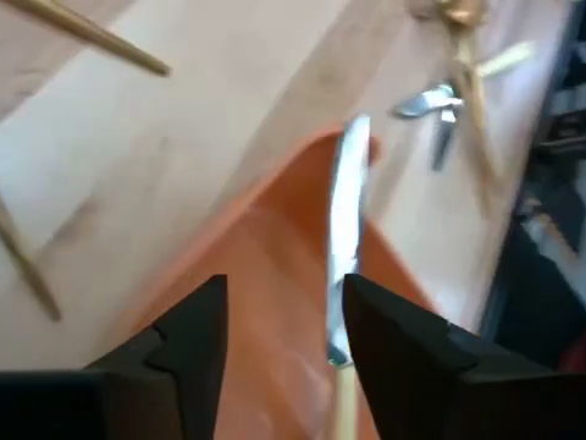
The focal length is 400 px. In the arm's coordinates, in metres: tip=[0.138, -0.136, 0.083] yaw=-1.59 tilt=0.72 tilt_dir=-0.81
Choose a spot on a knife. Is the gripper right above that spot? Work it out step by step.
Knife: pixel (346, 245)
Where the gripper would land: (171, 286)
Gap right in the picture ≈ 0.015 m
Gap up in the picture ≈ 0.013 m
Picture right, in the arm's axes = (cos(yaw), sin(yaw)) = (cos(-1.59), sin(-1.59)) = (-0.019, -1.000)
Picture up, in the arm's axes = (-sin(yaw), cos(yaw)) = (1.000, -0.019)
Move = gap right * picture right + gap up * picture up = 0.015 * (-0.019, -1.000) + 0.013 * (1.000, -0.019) = (0.013, -0.015) m
Goal = tip + move = (0.138, -0.136) + (0.013, -0.015) = (0.151, -0.151) m
Length of the move = sqrt(0.013^2 + (-0.015)^2) = 0.01985 m
Lined up (within 0.02 m)? 0.01985 < 0.02, so yes
